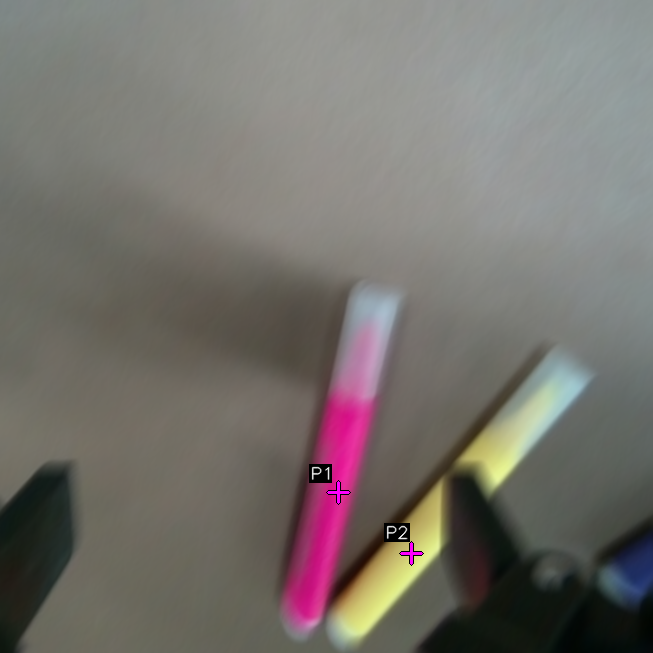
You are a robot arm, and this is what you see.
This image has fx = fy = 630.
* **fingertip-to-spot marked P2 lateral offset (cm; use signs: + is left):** -4.9
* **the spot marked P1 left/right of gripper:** right
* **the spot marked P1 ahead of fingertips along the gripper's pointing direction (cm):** 4.5
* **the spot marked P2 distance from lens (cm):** 21.9
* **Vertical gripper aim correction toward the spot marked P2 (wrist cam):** down
